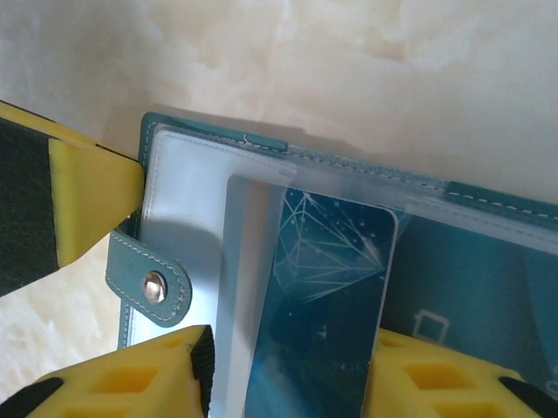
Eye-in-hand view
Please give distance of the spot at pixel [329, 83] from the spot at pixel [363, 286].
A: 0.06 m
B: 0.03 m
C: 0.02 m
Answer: A
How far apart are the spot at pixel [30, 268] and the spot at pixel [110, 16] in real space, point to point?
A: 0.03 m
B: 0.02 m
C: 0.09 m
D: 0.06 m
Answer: C
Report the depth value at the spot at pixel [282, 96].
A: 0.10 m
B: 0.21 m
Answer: A
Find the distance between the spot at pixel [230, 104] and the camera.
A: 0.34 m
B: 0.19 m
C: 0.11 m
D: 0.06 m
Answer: C
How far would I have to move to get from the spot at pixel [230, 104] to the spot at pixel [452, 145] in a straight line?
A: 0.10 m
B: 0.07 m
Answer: B
